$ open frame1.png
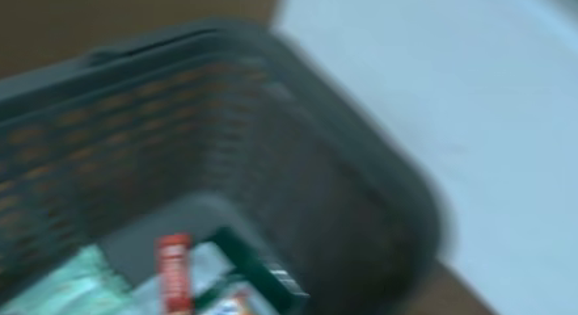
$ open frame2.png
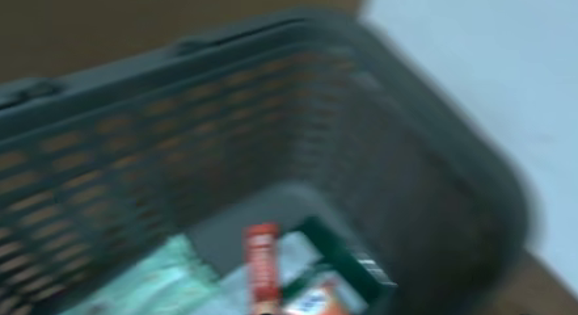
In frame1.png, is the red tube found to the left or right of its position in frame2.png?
left
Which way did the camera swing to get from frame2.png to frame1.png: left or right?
right
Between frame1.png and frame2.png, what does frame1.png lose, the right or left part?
left
